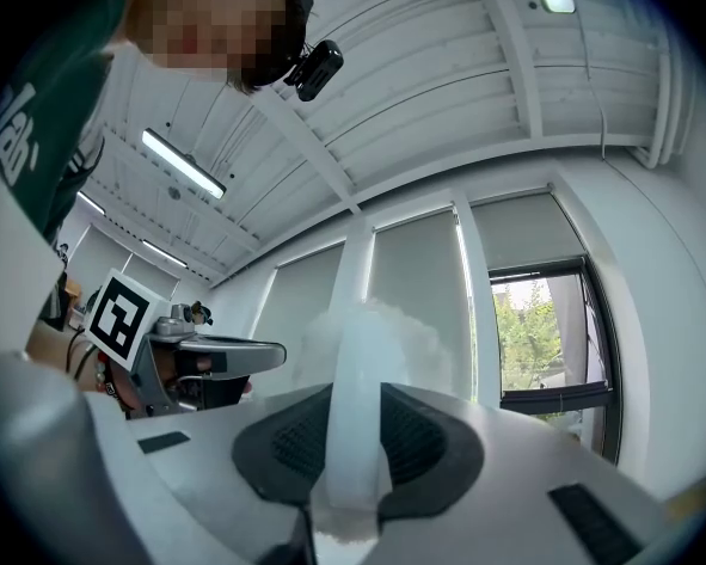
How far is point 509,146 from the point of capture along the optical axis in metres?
0.83

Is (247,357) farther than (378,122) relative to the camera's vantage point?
No

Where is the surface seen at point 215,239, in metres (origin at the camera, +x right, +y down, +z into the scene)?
(-2.415, -0.766, 2.747)

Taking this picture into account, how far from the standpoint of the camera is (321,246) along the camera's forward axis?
2046 mm

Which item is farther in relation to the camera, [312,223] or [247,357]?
[312,223]

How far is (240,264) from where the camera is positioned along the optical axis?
3.06m

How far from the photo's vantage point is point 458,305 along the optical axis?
95.5cm

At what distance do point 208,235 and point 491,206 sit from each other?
3.91 m

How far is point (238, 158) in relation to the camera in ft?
4.83

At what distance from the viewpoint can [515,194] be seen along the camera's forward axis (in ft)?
3.24

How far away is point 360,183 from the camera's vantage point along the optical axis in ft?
5.24

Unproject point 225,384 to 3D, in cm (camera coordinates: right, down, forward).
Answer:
(-14.2, 11.0, 16.1)

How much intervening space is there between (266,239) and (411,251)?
7.021ft

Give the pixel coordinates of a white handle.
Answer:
[360,399]

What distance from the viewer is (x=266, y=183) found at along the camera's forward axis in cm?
173.7

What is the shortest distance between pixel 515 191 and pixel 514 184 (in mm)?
57

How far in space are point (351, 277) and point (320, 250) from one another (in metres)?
0.86
